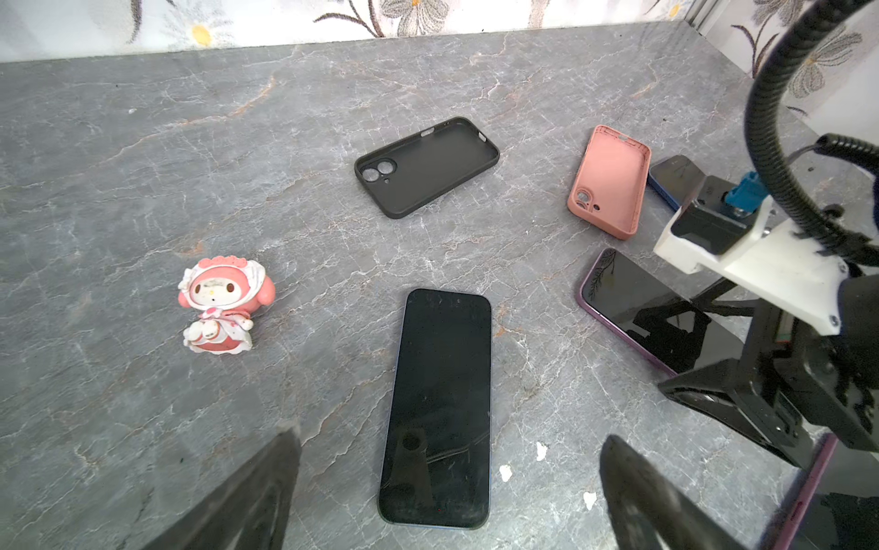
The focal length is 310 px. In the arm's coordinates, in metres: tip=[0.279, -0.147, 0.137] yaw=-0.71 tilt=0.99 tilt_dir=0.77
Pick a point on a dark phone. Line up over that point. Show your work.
Dark phone: pixel (437, 448)
Going straight down, the gripper lands at: (421, 454)
Offset right in the image ~ 0.010 m
Offset up in the image ~ 0.003 m
Image right, in the arm's axes = (cos(yaw), sin(yaw)) = (cos(-0.71), sin(-0.71)) = (0.758, -0.652)
Image up, in the arm's axes = (-sin(yaw), cos(yaw)) = (0.652, 0.758)
Move = offset right * image right + offset up * image up = 0.010 * (0.758, -0.652) + 0.003 * (0.652, 0.758) = (0.010, -0.004) m
Goal = tip + move = (0.279, -0.147) + (0.010, -0.004) = (0.289, -0.151) m
Distance to move = sqrt(0.010**2 + (-0.004)**2) = 0.011 m
Lined up before the move (within 0.02 m)? 0.011 < 0.02, so yes
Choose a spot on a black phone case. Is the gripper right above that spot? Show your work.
Black phone case: pixel (450, 151)
Going straight down, the gripper lands at: (421, 454)
Offset right in the image ~ 0.021 m
Offset up in the image ~ 0.271 m
Image right, in the arm's axes = (cos(yaw), sin(yaw)) = (cos(-0.71), sin(-0.71)) = (0.758, -0.652)
Image up, in the arm's axes = (-sin(yaw), cos(yaw)) = (0.652, 0.758)
Move = offset right * image right + offset up * image up = 0.021 * (0.758, -0.652) + 0.271 * (0.652, 0.758) = (0.193, 0.192) m
Goal = tip + move = (0.279, -0.147) + (0.193, 0.192) = (0.472, 0.045) m
Distance to move = sqrt(0.193**2 + 0.192**2) = 0.272 m
Lined up (within 0.02 m)? 0.272 >= 0.02, so no
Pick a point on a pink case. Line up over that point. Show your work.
Pink case: pixel (605, 197)
Going straight down, the gripper lands at: (421, 454)
Offset right in the image ~ 0.196 m
Offset up in the image ~ 0.233 m
Image right, in the arm's axes = (cos(yaw), sin(yaw)) = (cos(-0.71), sin(-0.71)) = (0.758, -0.652)
Image up, in the arm's axes = (-sin(yaw), cos(yaw)) = (0.652, 0.758)
Move = offset right * image right + offset up * image up = 0.196 * (0.758, -0.652) + 0.233 * (0.652, 0.758) = (0.300, 0.049) m
Goal = tip + move = (0.279, -0.147) + (0.300, 0.049) = (0.579, -0.098) m
Distance to move = sqrt(0.300**2 + 0.049**2) = 0.304 m
Lined up before the move (within 0.02 m)? 0.304 >= 0.02, so no
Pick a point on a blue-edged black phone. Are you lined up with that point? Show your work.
Blue-edged black phone: pixel (675, 176)
Going straight down, the gripper lands at: (421, 454)
Offset right in the image ~ 0.286 m
Offset up in the image ~ 0.264 m
Image right, in the arm's axes = (cos(yaw), sin(yaw)) = (cos(-0.71), sin(-0.71)) = (0.758, -0.652)
Image up, in the arm's axes = (-sin(yaw), cos(yaw)) = (0.652, 0.758)
Move = offset right * image right + offset up * image up = 0.286 * (0.758, -0.652) + 0.264 * (0.652, 0.758) = (0.389, 0.014) m
Goal = tip + move = (0.279, -0.147) + (0.389, 0.014) = (0.668, -0.133) m
Distance to move = sqrt(0.389**2 + 0.014**2) = 0.389 m
Lined up (within 0.02 m)? 0.389 >= 0.02, so no
